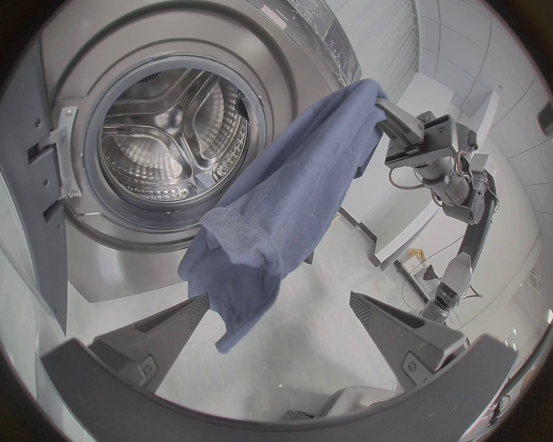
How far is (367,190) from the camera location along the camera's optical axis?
2145mm

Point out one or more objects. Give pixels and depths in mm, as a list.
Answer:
- steel drum (166,137): 376 mm

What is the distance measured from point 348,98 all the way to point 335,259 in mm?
1299

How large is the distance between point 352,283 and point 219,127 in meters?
1.350

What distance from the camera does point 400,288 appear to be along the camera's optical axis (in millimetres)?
1605

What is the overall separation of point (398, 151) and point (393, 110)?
66 millimetres

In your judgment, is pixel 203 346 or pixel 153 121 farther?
pixel 203 346

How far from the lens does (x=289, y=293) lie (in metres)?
0.722

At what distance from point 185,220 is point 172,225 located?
0.103 ft

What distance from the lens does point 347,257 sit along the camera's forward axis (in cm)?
137.5

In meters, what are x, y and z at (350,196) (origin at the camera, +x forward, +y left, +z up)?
(2.308, -1.231, 0.400)

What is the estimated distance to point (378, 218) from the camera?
2.181 meters

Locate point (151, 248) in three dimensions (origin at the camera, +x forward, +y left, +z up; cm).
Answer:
(28.4, 29.1, -6.5)

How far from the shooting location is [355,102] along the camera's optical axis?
0.344 ft

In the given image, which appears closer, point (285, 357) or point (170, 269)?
point (170, 269)

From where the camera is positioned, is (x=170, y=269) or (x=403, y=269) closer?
(x=170, y=269)

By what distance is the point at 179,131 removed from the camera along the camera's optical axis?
1.274 feet

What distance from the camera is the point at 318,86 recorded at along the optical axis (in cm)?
23.9
